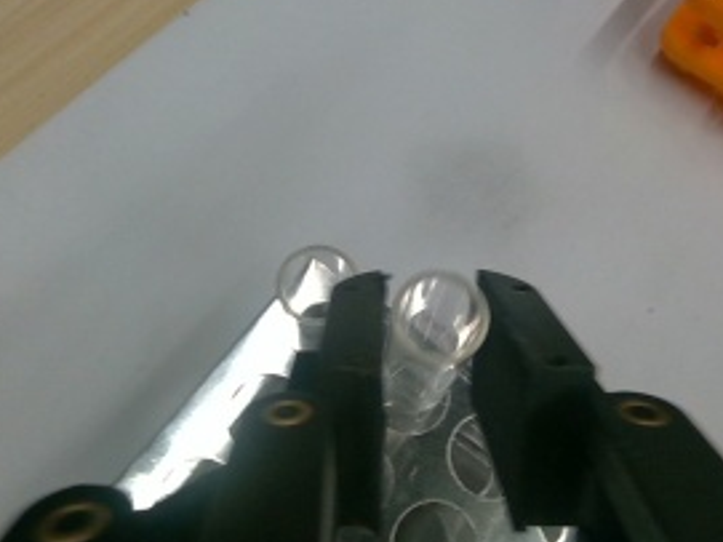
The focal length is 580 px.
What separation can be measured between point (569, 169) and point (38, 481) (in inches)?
9.32

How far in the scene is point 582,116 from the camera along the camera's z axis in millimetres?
264

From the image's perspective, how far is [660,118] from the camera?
0.876 feet

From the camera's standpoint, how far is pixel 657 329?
22.5cm

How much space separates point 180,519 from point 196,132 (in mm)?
209

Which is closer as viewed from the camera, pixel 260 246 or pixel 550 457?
pixel 550 457

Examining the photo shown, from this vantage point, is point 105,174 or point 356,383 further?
point 105,174

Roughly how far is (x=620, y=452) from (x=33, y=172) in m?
0.242

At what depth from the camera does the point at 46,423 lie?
19.7 centimetres

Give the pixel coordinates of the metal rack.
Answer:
(209, 415)

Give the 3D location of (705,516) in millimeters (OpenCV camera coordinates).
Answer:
(33, 23, 53)

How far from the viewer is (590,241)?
0.784ft

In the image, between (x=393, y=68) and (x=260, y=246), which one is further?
(x=393, y=68)

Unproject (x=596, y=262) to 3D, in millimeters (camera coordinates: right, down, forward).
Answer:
(97, -3, 235)

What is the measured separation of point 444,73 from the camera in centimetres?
26.9

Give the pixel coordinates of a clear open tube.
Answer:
[436, 324]

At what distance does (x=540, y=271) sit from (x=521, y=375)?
16.3 centimetres

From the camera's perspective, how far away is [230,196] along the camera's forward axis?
0.775 feet

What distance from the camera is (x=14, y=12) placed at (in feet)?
0.962
